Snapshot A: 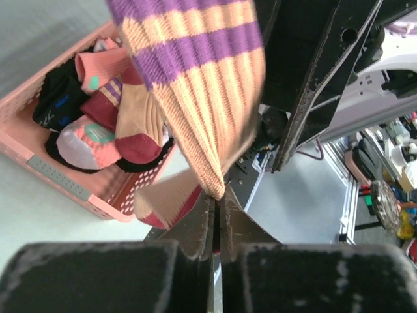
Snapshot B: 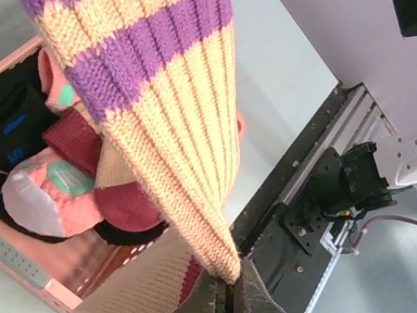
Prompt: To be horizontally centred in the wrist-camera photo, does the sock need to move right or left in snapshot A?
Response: right

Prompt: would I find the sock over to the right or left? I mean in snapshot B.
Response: left

